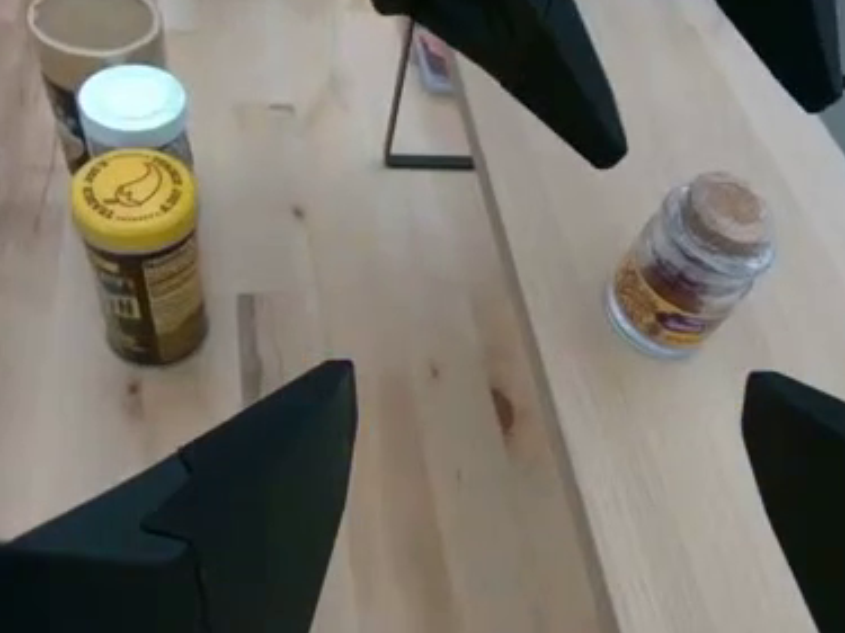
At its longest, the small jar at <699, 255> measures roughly 7 centimeters.
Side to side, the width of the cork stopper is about 3 centimeters.
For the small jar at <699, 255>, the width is 4 centimeters.
